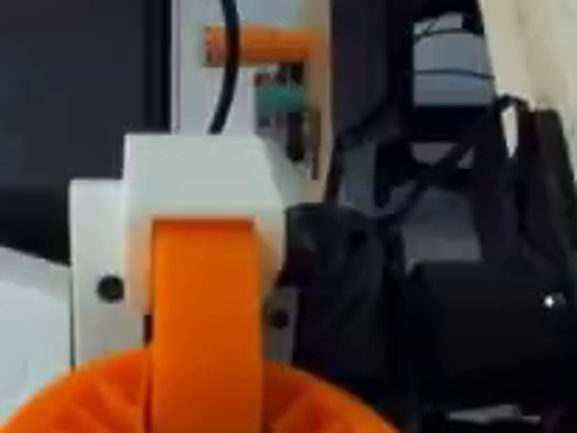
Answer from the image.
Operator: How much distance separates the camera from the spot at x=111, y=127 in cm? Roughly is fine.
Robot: 244 cm.
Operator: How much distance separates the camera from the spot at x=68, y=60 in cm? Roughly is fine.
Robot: 249 cm.
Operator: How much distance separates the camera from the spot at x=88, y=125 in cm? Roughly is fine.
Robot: 244 cm.
